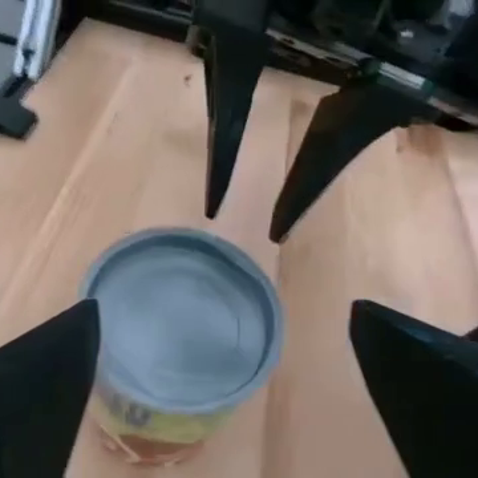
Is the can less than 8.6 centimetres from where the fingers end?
Yes
